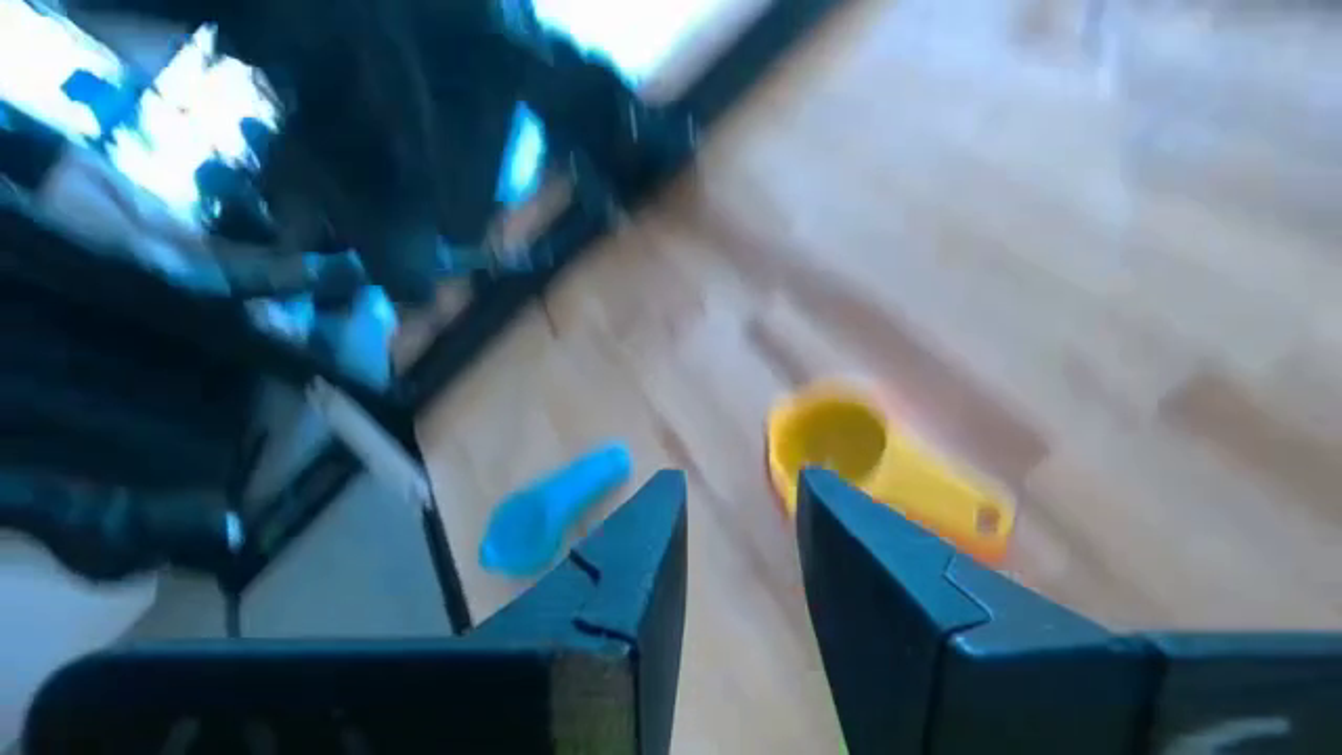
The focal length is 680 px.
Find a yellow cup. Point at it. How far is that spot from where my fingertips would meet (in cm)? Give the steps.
Where the fingertips would meet: pixel (748, 495), depth: about 10.9 cm
Yellow cup: pixel (881, 470), depth: about 36.1 cm
Ahead = object depth - fingertip depth = 36.1 - 10.9 = 25.2 cm
Right of the fingertips: about 9.5 cm
Down from the fingertips: about 3.0 cm
Distance = sqrt(ahead^2 + right^2 + down^2) = sqrt(25.2^2 + 9.5^2 + 3.0^2) = 27.1 cm
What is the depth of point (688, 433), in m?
0.52
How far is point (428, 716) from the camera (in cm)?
3.5
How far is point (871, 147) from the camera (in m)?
0.56
